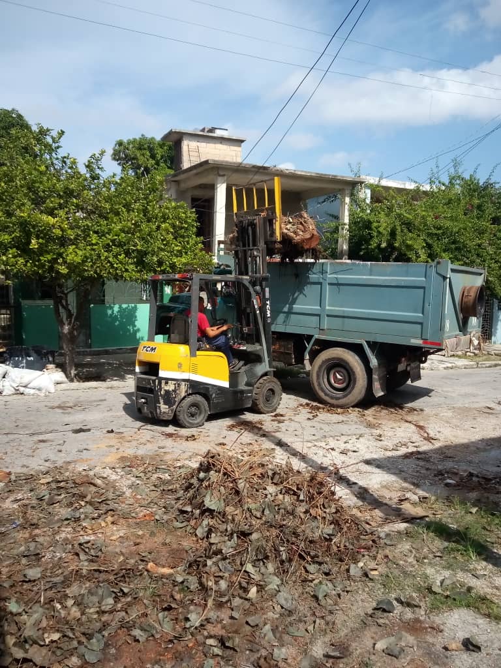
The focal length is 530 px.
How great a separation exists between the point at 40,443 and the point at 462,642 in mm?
5431

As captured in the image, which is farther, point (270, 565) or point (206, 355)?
point (206, 355)

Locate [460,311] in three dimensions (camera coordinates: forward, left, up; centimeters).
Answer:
(867, -346, 37)

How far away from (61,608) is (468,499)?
4.11m

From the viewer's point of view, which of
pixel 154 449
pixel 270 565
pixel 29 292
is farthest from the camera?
pixel 29 292

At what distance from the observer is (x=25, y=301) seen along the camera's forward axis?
1479 cm

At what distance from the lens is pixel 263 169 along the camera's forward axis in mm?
16000

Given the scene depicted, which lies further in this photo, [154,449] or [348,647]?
[154,449]

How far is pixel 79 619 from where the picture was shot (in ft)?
10.8

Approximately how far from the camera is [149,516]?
4797mm

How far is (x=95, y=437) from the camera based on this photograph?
283 inches

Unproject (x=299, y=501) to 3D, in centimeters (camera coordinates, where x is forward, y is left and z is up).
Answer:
(472, -43, -150)

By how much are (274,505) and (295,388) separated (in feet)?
21.3

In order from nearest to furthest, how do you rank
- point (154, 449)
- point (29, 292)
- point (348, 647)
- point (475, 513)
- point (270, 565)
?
1. point (348, 647)
2. point (270, 565)
3. point (475, 513)
4. point (154, 449)
5. point (29, 292)

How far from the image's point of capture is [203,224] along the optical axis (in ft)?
65.8

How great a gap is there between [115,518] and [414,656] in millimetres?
2697

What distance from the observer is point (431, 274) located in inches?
328

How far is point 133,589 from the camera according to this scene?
362 cm

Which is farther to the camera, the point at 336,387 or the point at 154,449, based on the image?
the point at 336,387

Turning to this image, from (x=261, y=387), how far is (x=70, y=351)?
4.89 meters

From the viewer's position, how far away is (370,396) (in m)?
9.60

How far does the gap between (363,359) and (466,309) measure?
1.86 m

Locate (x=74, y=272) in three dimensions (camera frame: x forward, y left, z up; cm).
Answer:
(965, 323, 113)
